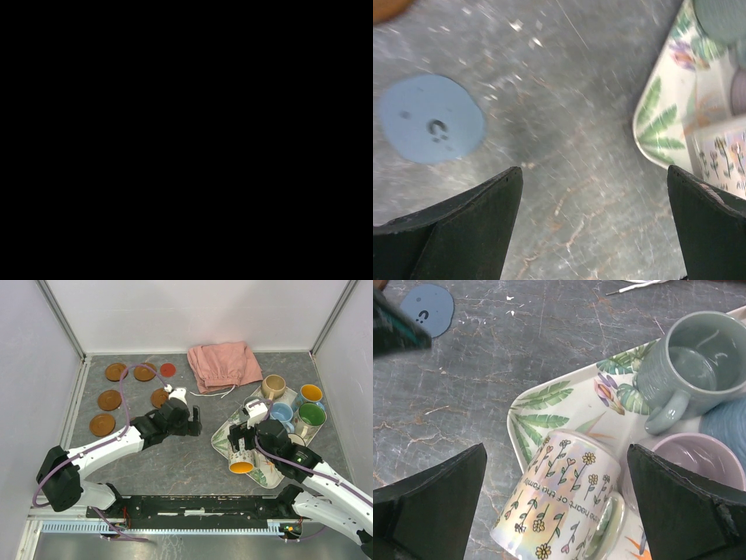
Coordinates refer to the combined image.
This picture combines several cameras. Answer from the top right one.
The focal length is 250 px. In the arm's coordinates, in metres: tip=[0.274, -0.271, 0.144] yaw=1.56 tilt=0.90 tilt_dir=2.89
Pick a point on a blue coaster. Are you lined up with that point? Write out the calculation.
Blue coaster: at (432, 118)
Going straight down, the gripper lands at: (558, 155)
Offset right in the image ~ -0.119 m
Offset up in the image ~ 0.038 m
Image right, in the arm's axes = (cos(yaw), sin(yaw)) = (cos(1.56), sin(1.56)) = (0.011, 1.000)
Image up, in the arm's axes = (-sin(yaw), cos(yaw)) = (-1.000, 0.011)
Move = offset right * image right + offset up * image up = -0.119 * (0.011, 1.000) + 0.038 * (-1.000, 0.011) = (-0.039, -0.119) m
Goal = tip + move = (0.274, -0.271) + (-0.039, -0.119) = (0.235, -0.390) m
Length of the move = sqrt((-0.039)**2 + (-0.119)**2) = 0.125 m
Lined up (within 0.02 m)? 0.125 >= 0.02, so no
